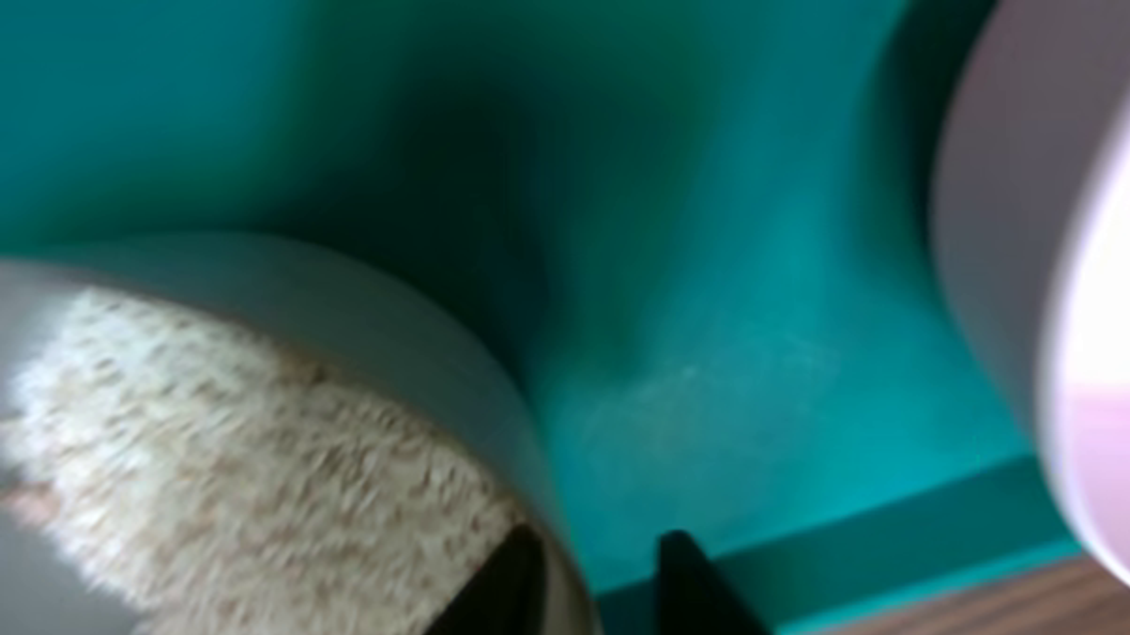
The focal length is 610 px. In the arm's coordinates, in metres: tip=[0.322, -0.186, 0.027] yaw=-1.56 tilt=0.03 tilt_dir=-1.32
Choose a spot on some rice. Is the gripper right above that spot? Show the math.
Rice: at (252, 496)
Going straight down, the gripper lands at: (592, 440)
Offset right in the image ≈ -0.064 m
Offset up in the image ≈ -0.004 m
Image right, in the arm's axes = (cos(yaw), sin(yaw)) = (cos(-1.56), sin(-1.56)) = (0.011, -1.000)
Image up, in the arm's axes = (-sin(yaw), cos(yaw)) = (1.000, 0.011)
Move = offset right × image right + offset up × image up = -0.064 × (0.011, -1.000) + (-0.004) × (1.000, 0.011) = (-0.005, 0.064) m
Target = tip + move = (0.322, -0.186) + (-0.005, 0.064) = (0.317, -0.122) m
Distance to move = √((-0.005)² + 0.064²) = 0.064 m
Lined up (within 0.02 m)? 0.064 ≥ 0.02, so no
